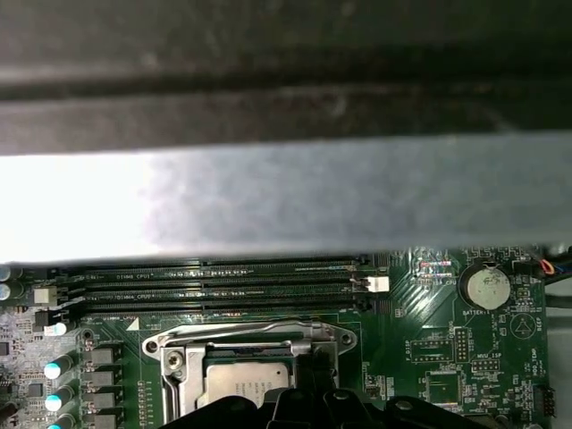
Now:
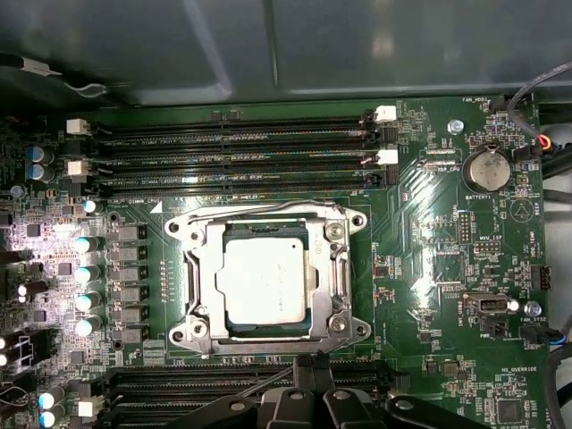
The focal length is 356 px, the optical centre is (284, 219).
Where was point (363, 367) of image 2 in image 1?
out of view
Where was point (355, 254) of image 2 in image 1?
[344, 374]
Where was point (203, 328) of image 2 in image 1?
out of view
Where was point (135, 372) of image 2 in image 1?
out of view
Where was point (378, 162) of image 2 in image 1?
[368, 287]
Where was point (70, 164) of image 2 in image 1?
[36, 292]
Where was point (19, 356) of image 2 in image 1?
out of view
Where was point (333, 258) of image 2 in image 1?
hidden
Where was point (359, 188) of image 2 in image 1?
[349, 307]
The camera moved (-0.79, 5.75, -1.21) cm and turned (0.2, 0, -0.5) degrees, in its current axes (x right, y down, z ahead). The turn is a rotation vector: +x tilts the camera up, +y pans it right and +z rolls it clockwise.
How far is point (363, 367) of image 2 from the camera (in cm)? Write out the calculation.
Same point in image 1: out of view, so can't triangulate
Depth by eye ~ 17.5 cm
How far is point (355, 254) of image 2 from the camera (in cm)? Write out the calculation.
Same point in image 1: (344, 374)
Lens distortion: small
Corrected for the turn = (344, 374) rotated by (-0.2, 0, 0.5) degrees = (343, 376)
Parallax in y = 376 - 254 = 122 px
Pixels from centre = 376 - 219 = 157 px
Depth = (focal length * move down - pixels from centre * move ahead) / parallax = (356 * 5.75 - 157 * (-1.21)) / 122 = (2047 - (-189.97)) / 122 = 2236.97 / 122 = 18.3 cm
